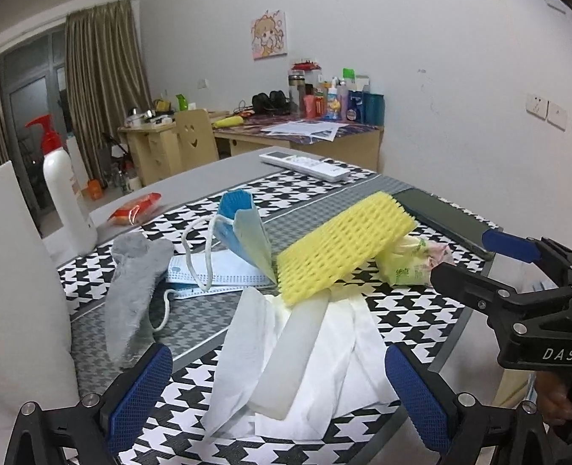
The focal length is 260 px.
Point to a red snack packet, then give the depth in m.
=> x=133, y=209, 0.326m
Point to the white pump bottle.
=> x=63, y=190
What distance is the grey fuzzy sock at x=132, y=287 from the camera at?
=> Somewhere near 0.191m.
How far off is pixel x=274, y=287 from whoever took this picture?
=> Maybe 0.217m.
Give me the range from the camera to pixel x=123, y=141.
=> About 2.634m.
